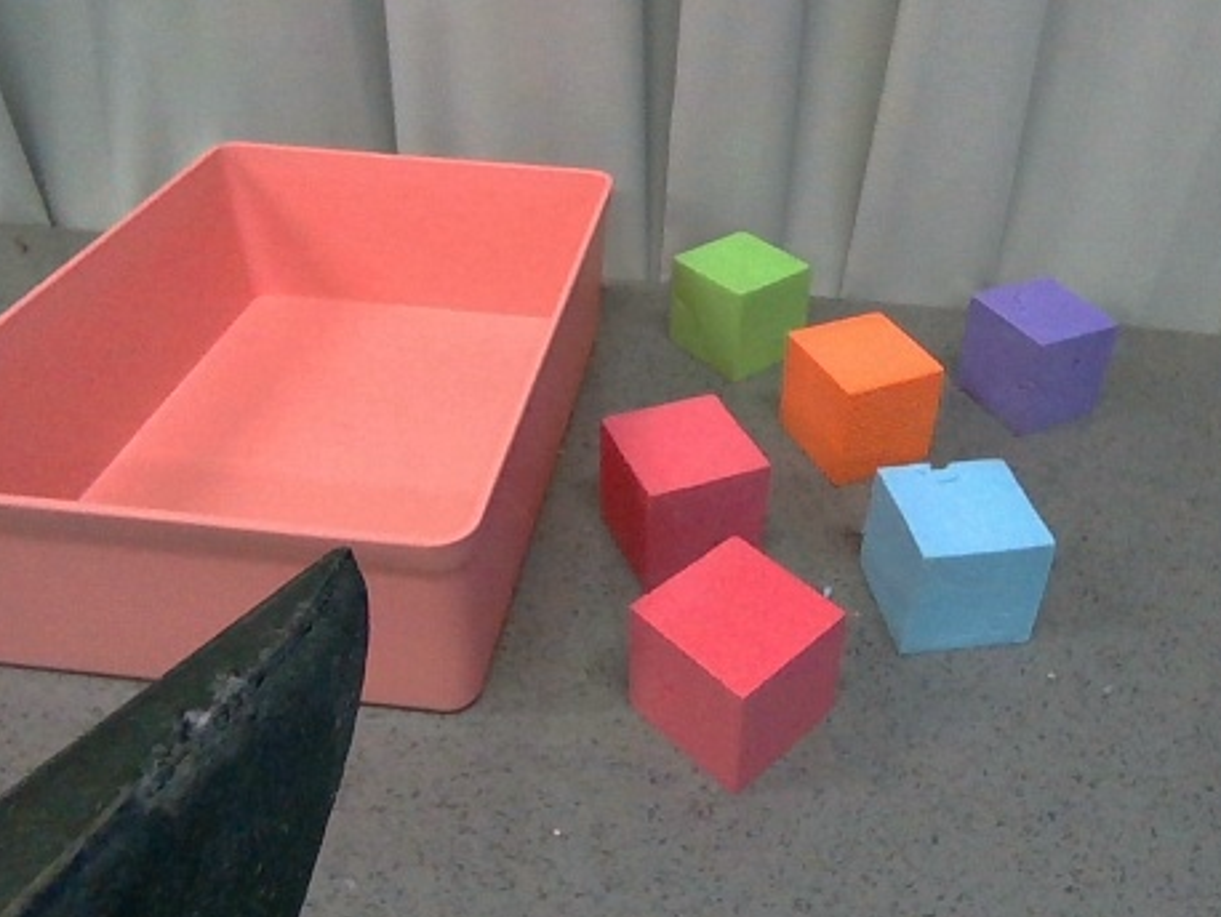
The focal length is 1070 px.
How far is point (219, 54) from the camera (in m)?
0.671
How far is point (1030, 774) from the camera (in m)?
0.416
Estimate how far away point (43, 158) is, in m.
0.766
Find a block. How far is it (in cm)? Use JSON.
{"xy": [739, 641], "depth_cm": 39.0}
